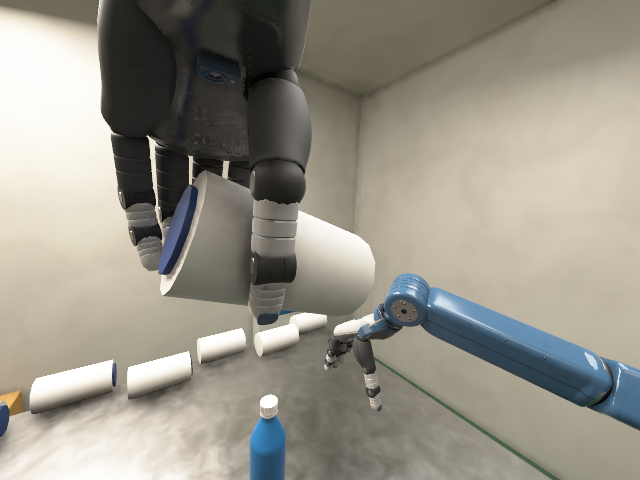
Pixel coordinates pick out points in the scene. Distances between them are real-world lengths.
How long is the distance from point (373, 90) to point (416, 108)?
55.4cm

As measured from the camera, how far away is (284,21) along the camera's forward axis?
0.364 ft

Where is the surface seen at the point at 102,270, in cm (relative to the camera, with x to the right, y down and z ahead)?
(-130.1, 18.2, 143.9)

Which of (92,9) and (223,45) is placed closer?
(223,45)

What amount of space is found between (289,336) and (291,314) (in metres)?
1.15

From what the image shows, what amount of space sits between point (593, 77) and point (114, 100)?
195.3 cm

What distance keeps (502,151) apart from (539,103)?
0.917 feet

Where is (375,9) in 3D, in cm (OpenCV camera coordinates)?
(32.1, -133.3, 139.1)

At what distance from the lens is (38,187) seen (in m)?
1.25

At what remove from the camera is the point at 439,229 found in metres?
1.84

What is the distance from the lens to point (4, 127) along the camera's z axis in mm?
1168

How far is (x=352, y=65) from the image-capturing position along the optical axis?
75.68 inches

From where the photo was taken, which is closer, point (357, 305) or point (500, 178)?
point (357, 305)

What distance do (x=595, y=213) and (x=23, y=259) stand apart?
2.93m

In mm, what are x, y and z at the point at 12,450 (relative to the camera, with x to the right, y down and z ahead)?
(-702, 480, 549)

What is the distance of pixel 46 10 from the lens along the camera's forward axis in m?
1.20

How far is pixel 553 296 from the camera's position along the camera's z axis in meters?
1.34

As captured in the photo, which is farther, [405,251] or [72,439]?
[405,251]

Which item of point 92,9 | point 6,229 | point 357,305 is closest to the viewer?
point 357,305

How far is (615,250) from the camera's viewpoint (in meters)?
1.15

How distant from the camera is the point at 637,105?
3.573 feet

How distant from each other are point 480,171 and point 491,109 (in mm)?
387

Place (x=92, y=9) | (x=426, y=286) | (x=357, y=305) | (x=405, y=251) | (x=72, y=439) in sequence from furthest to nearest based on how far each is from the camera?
(x=405, y=251)
(x=92, y=9)
(x=72, y=439)
(x=426, y=286)
(x=357, y=305)
